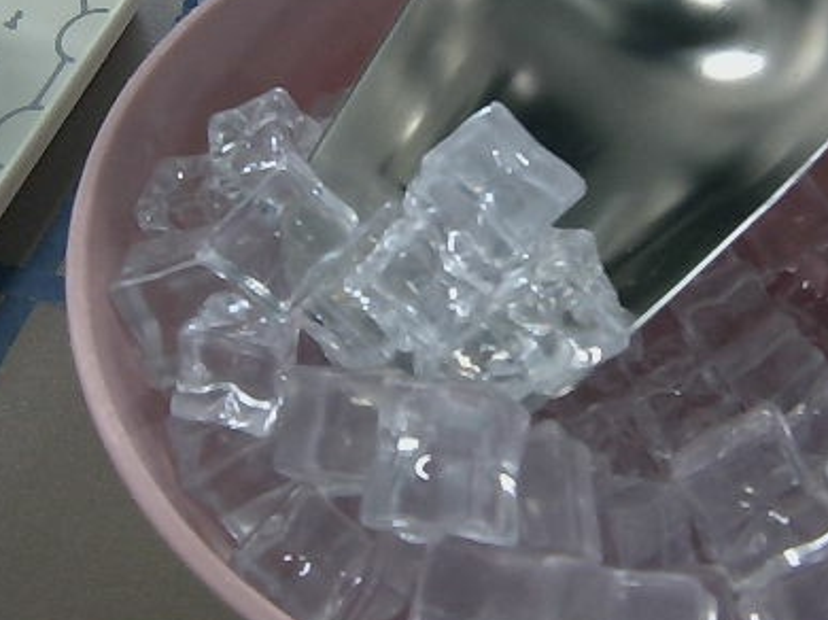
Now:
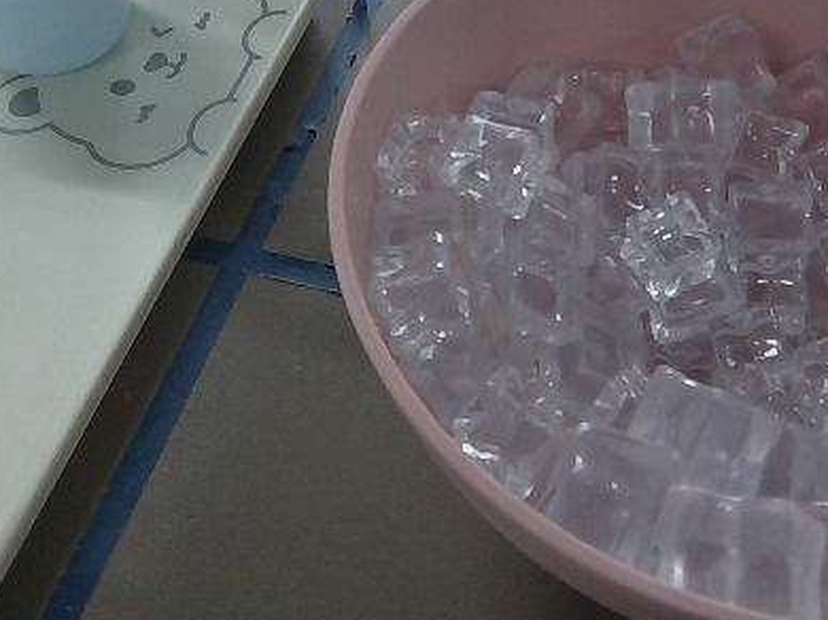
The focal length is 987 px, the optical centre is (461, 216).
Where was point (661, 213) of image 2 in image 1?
moved
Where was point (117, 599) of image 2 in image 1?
out of view
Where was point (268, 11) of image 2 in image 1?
[88, 9]
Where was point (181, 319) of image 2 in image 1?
out of view
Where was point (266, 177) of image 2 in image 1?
[67, 192]
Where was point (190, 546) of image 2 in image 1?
out of view
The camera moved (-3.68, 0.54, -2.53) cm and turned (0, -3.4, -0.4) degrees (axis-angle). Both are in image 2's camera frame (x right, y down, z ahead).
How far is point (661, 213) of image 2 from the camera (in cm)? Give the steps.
In image 1: it moved, so can't triangulate
Depth by eye ≈ 25.9 cm
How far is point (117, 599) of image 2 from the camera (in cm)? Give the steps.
In image 1: out of view, so can't triangulate
Depth by eye ≈ 25.2 cm
